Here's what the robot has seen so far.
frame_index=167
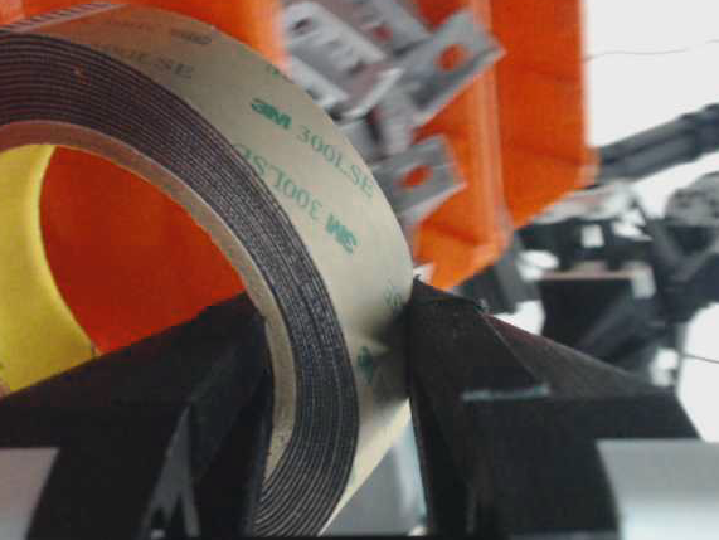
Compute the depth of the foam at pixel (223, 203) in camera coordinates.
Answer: 4.8 inches
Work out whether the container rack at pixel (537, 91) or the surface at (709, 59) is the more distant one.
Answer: the surface at (709, 59)
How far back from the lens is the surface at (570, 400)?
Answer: 3.6 inches
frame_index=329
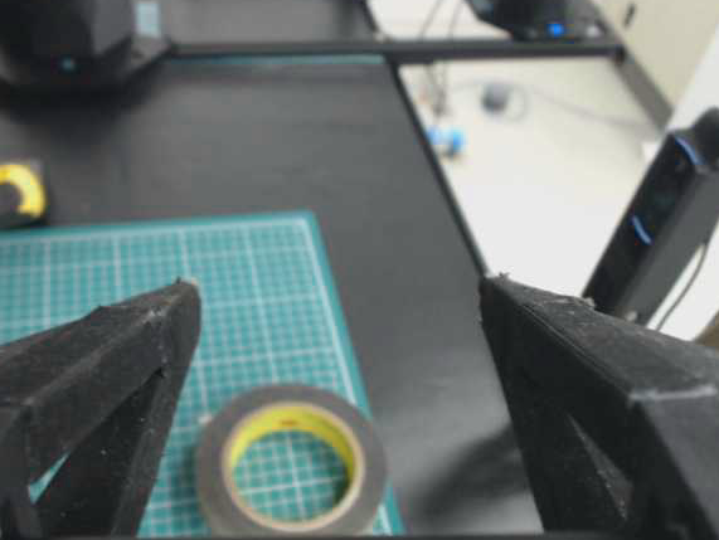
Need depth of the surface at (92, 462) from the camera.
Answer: 5.2 inches
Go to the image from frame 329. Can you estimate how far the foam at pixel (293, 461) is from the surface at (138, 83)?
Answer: 15.8 inches
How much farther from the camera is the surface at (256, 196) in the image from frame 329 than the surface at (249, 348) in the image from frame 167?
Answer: 21.0 inches
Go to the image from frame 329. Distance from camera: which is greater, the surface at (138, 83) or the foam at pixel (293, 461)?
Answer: the surface at (138, 83)
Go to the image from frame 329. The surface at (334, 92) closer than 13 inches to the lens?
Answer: no
